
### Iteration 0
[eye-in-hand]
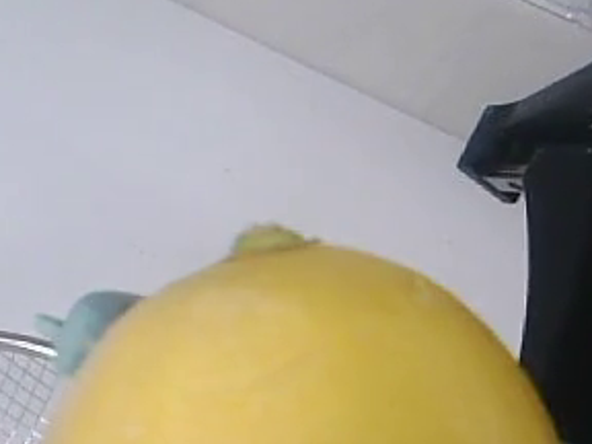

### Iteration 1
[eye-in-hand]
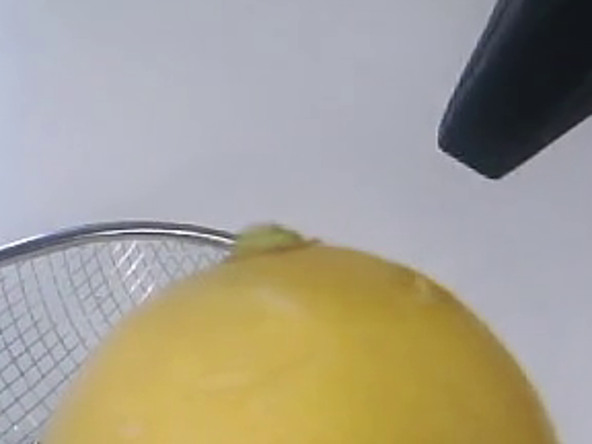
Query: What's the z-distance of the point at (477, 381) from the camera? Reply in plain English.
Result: From the viewpoint of this photo, the point at (477, 381) is 3.6 inches away.
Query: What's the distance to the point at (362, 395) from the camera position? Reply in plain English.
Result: The point at (362, 395) is at a depth of 3.4 inches.
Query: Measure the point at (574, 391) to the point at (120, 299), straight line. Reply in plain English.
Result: Taking depth into account, the point at (574, 391) and the point at (120, 299) are 8.3 inches apart.
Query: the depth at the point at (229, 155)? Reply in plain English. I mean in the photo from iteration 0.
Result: The distance from the camera to the point at (229, 155) is 25.5 inches.
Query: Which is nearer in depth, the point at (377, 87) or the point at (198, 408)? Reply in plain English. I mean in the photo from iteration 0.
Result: The point at (377, 87) and the point at (198, 408) differ in depth, and the closer of them is the point at (198, 408).
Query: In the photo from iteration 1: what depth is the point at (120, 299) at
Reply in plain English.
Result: By my estimate, the point at (120, 299) is 15.3 inches from the camera.
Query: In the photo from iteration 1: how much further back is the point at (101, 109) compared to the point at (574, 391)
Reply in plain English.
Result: Measured from the camera, the point at (101, 109) sits behind the point at (574, 391) by 3.1 inches.
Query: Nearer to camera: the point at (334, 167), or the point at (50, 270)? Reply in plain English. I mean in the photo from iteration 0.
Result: Between the point at (334, 167) and the point at (50, 270), the one closer to the camera is the point at (50, 270).
